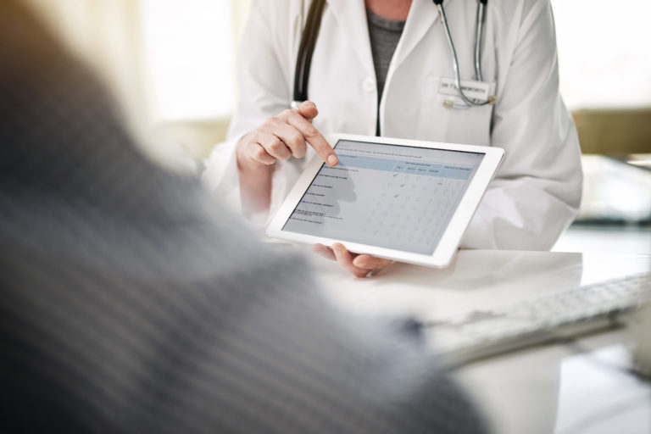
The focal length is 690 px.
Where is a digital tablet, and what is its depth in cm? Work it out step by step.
Location: (389, 198)
Edge pixels: (274, 217), (487, 185)
Size in the image = √((487 - 274)² + (217 - 185)²) = 215 px
Actual size ≈ 25.0 cm
Depth = focal length · actual size / size in the image = 690 · 25.0 / 215 = 80.2 cm
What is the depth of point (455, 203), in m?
0.769
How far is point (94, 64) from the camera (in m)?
0.424
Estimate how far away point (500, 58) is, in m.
1.028
